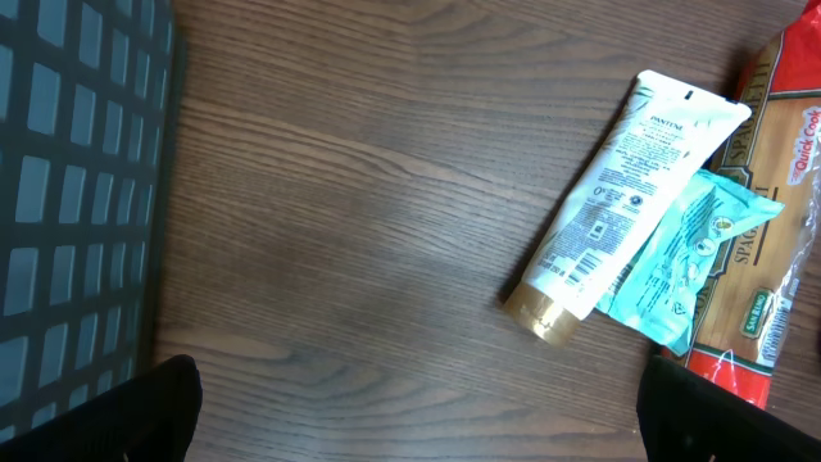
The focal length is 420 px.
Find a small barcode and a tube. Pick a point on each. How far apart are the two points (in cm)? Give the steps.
Small barcode: at (588, 262), depth ≈ 27.1 cm
Tube: at (676, 122), depth ≈ 28.7 cm
Gap in the image plane ≈ 11.8 cm
Depth gap = 28.7 - 27.1 = 1.6 cm
Straight-line distance = √(gap in the image plane² + depth gap²) = √(11.8² + 1.6²) = 11.9 cm
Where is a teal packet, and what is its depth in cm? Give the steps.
Pixel: (716, 211)
Opposite edges: (639, 330), (737, 184)
Apparent size = √((737 - 639)² + (330 - 184)²) = 176 px
Real size ≈ 11.7 cm
Depth = focal length × real size / apparent size = 420 × 11.7 / 176 = 27.9 cm
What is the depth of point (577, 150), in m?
0.318
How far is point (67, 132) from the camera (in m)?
0.180
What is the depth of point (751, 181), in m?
0.281
